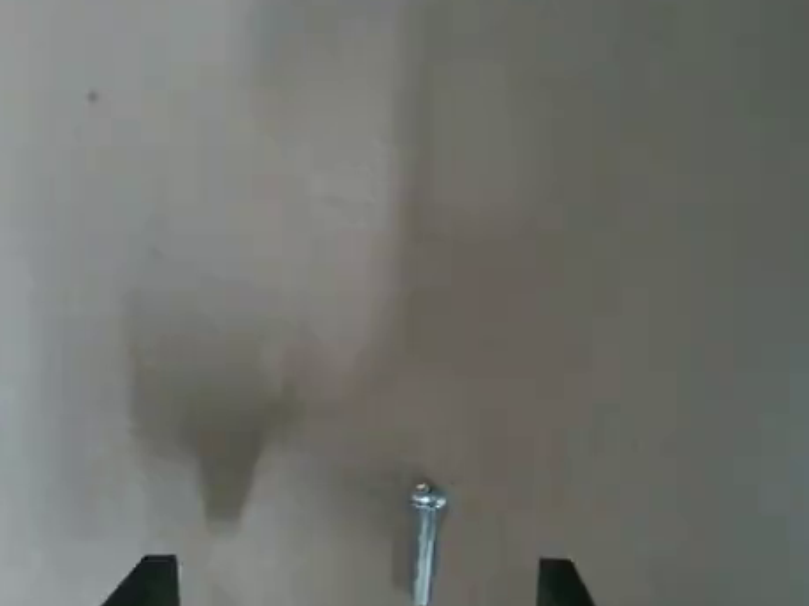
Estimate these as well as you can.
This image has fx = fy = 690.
Pointing the fingers straight at the long silver screw at (x=427, y=497) calls for a shift of 0.6 in to the right and 0.5 in up.
Moving straight along its axis, the tool tip reaches the level of the long silver screw at (x=427, y=497) after 0.6 in.
